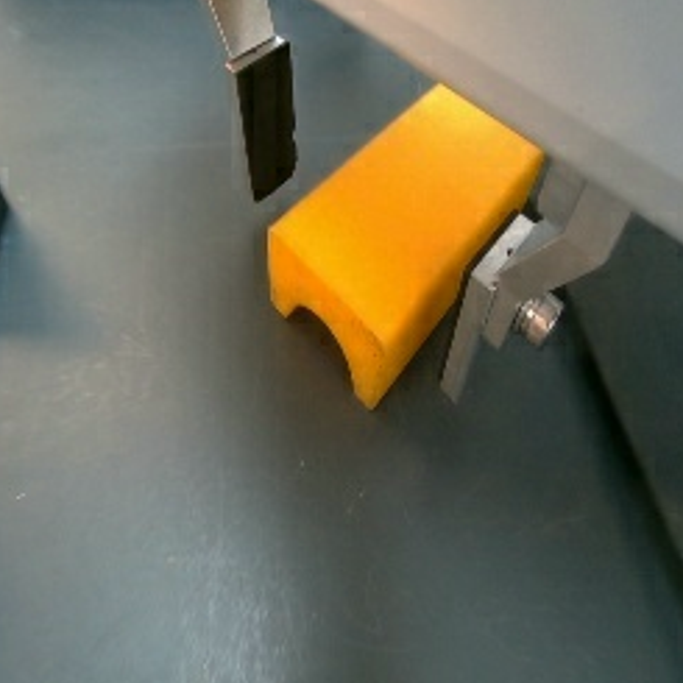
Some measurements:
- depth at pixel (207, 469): 12.8 cm.
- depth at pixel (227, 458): 13.0 cm.
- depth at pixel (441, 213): 14.3 cm.
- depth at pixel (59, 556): 11.4 cm.
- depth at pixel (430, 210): 14.3 cm.
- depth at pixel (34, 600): 10.8 cm.
